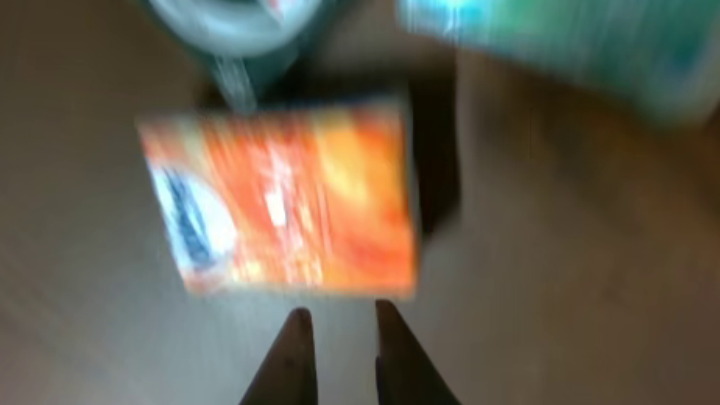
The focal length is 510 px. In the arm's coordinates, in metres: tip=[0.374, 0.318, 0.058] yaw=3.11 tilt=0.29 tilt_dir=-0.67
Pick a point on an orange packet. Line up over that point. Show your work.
Orange packet: pixel (282, 181)
Where the gripper would land: (366, 252)
Error right in the picture ≈ -0.022 m
Error up in the picture ≈ 0.019 m
Picture right, in the arm's axes = (cos(yaw), sin(yaw)) = (cos(3.11), sin(3.11)) = (-1.000, 0.032)
Picture up, in the arm's axes = (-sin(yaw), cos(yaw)) = (-0.032, -1.000)
Move = error right × picture right + error up × picture up = -0.022 × (-1.000, 0.032) + 0.019 × (-0.032, -1.000) = (0.021, -0.020) m
Target = tip + move = (0.374, 0.318) + (0.021, -0.020) = (0.395, 0.298) m
Distance to move = √(0.021² + (-0.020)²) = 0.029 m
Lined up before moving (within 0.02 m)? 0.029 ≥ 0.02, so no
